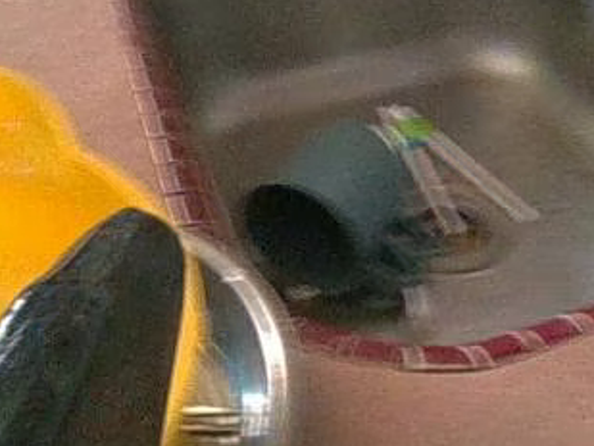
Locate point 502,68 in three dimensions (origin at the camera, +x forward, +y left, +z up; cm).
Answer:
(61.0, -16.6, 12.4)

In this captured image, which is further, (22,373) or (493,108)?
(493,108)

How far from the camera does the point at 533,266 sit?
18.87 inches

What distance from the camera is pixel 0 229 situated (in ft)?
0.680

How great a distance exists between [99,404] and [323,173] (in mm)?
376

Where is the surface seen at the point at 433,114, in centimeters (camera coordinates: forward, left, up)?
(60.0, -10.8, 8.5)

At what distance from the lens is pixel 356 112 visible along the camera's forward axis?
59.6 centimetres

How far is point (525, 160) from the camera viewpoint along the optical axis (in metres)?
0.548

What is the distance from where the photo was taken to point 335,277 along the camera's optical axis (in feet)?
1.549

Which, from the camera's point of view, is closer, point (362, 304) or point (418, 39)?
point (362, 304)

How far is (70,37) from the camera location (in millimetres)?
398

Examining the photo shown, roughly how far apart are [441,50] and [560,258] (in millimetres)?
221

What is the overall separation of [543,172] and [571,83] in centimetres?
7.9

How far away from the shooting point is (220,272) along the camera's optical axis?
22.0 cm

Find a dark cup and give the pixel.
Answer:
[325,210]

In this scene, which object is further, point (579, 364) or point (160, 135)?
point (160, 135)

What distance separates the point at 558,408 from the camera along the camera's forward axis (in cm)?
22.4

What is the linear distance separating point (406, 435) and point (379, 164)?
0.852 feet
